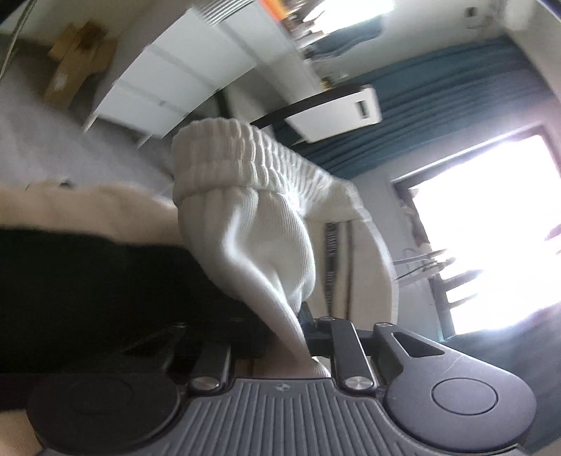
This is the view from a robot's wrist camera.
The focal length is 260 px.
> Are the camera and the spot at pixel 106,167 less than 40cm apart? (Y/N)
N.
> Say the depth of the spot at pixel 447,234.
Roughly 153.4cm.
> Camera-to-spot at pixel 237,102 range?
Roughly 106.4cm.
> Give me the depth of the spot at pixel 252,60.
Roughly 76.1cm.
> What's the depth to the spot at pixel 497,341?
Roughly 112.0cm.
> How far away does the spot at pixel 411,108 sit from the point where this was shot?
Roughly 140.7cm.
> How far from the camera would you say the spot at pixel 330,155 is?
Roughly 161.3cm.
